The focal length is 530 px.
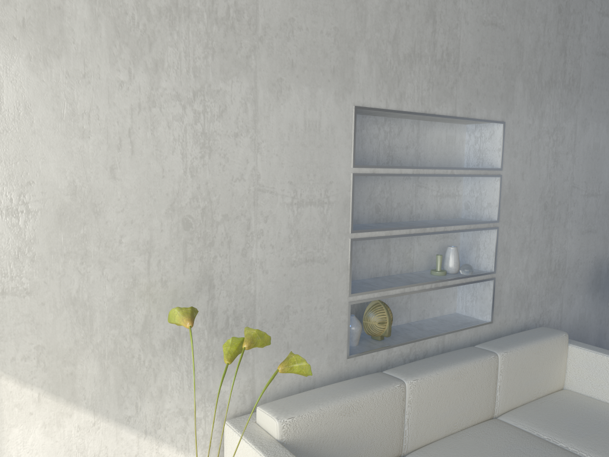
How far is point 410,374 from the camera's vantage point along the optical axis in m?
2.03

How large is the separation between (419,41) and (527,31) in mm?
749

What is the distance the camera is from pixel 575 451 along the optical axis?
205 centimetres

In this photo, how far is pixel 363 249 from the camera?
237cm

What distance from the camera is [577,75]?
9.28ft

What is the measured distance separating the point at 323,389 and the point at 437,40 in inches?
58.1

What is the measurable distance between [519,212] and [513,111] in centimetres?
50

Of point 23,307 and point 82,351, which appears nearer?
point 23,307

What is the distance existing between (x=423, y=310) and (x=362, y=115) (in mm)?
1031

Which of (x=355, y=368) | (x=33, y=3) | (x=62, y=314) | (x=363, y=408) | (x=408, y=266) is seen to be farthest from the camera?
(x=408, y=266)

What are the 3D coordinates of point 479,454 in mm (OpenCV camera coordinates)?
(657, 850, 1986)

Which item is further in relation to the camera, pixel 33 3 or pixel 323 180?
pixel 323 180

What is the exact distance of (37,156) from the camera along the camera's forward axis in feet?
4.57

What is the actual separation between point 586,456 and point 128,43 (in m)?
2.17

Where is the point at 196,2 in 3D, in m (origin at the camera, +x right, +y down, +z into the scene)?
(-0.33, -0.68, 1.59)

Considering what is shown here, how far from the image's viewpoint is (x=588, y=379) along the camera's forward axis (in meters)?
2.55

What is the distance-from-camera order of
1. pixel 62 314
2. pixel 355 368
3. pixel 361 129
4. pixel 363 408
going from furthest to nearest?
pixel 361 129 > pixel 355 368 > pixel 363 408 > pixel 62 314

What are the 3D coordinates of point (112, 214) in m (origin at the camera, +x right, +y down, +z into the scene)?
(-0.55, -0.04, 1.52)

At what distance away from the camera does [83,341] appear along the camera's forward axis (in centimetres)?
151

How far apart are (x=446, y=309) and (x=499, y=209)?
586 millimetres

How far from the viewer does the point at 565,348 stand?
2.60 m

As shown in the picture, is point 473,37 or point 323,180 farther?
point 473,37

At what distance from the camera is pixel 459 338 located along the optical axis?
2493 millimetres
